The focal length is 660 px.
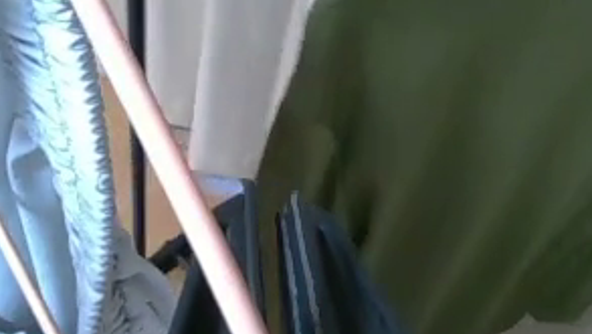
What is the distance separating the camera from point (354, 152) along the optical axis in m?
0.440

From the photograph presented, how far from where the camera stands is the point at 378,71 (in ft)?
1.284

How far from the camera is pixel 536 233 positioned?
530 mm

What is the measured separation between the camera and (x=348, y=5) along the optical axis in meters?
0.354

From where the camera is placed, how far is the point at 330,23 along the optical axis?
0.359m

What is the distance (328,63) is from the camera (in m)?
0.375
